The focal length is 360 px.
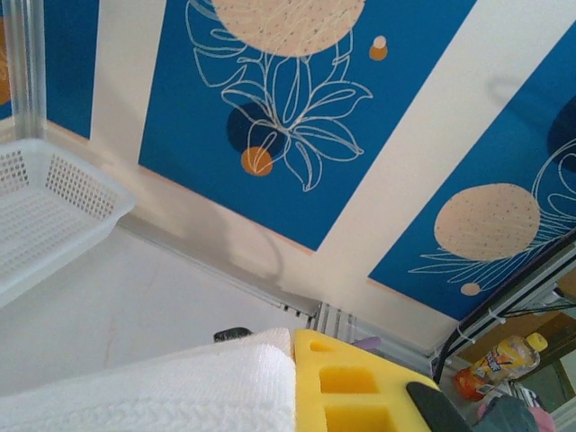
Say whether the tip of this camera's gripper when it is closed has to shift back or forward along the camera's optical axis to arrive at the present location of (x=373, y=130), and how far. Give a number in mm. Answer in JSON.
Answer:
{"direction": "forward", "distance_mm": 493}

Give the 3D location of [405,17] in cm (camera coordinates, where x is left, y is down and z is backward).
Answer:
(-16.4, -27.8, -49.3)

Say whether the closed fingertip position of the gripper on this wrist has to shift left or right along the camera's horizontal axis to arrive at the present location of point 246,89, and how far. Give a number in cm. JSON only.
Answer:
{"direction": "left", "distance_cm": 7.3}

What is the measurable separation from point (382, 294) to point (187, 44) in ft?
2.035

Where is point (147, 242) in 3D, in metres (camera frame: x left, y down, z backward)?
(0.300, 0.057, -0.750)

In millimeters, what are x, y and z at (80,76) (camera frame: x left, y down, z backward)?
(388, -261, -654)

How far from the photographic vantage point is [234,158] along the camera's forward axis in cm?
67.4

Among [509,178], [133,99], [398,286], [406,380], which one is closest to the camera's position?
[406,380]

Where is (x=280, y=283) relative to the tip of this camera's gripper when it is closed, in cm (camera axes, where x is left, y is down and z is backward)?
(2.0, 12.2, -72.8)

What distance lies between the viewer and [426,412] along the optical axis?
56 mm

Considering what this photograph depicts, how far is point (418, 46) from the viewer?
1.670 feet

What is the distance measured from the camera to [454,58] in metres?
0.508

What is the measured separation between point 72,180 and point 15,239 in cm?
15.1

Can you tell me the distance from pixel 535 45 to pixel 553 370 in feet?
2.146

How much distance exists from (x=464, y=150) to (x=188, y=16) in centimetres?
49.3

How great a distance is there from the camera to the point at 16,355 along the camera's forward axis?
509mm

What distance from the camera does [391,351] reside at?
0.793m

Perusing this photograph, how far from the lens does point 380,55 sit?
1.726ft

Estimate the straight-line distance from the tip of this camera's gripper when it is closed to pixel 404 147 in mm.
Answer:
554

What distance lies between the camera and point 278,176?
673mm

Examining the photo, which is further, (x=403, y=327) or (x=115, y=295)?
(x=403, y=327)

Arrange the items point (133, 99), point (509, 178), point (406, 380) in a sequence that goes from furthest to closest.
1. point (133, 99)
2. point (509, 178)
3. point (406, 380)

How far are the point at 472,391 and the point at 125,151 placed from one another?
35.04 inches

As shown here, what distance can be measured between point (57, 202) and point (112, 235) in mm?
134

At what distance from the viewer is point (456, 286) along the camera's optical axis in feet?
2.359

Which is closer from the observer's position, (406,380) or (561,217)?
(406,380)

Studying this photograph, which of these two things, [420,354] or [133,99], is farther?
[420,354]
